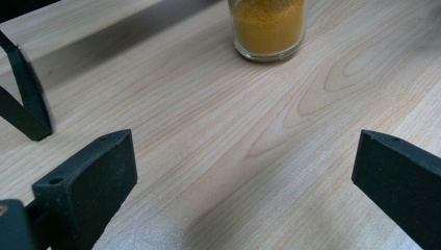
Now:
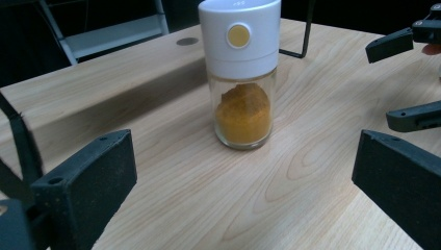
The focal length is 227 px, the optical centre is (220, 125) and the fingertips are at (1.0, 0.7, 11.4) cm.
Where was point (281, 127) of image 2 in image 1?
[314, 37]
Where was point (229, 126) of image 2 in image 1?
[251, 29]
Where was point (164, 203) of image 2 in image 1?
[177, 125]
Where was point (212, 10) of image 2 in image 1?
out of view
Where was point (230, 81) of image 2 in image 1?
out of view
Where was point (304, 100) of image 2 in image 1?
[343, 7]
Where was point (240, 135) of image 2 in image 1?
[265, 41]
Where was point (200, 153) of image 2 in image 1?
[216, 70]
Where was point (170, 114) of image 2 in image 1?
[179, 34]
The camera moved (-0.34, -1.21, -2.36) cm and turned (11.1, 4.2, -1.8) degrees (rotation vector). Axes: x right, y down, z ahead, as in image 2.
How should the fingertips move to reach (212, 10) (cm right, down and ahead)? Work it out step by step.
Match in image 1: out of view, so can't triangulate
Depth ≈ 18.9 cm
Right of the camera = (x - centre x) · depth / focal length = (212 - 220) · 18.9 / 227 = -0.7 cm
Down from the camera = (y - centre y) · depth / focal length = (10 - 125) · 18.9 / 227 = -9.6 cm
Offset = (right, down, depth) - fingertips = (-0.7, -9.6, 18.9) - (1.0, 0.7, 11.4) = (-1.7, -10.3, 7.5) cm
Would the fingertips close on that exact spot? no
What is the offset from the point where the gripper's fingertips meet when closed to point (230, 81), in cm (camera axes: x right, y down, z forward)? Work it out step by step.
Match in image 1: out of view, so can't triangulate
Depth ≈ 22.3 cm
Right of the camera = (x - centre x) · depth / focal length = (230 - 220) · 22.3 / 227 = 1.0 cm
Down from the camera = (y - centre y) · depth / focal length = (81 - 125) · 22.3 / 227 = -4.3 cm
Offset = (right, down, depth) - fingertips = (1.0, -4.3, 22.3) - (1.0, 0.7, 11.4) = (0.0, -5.0, 10.9) cm
Would the fingertips close on that exact spot? no
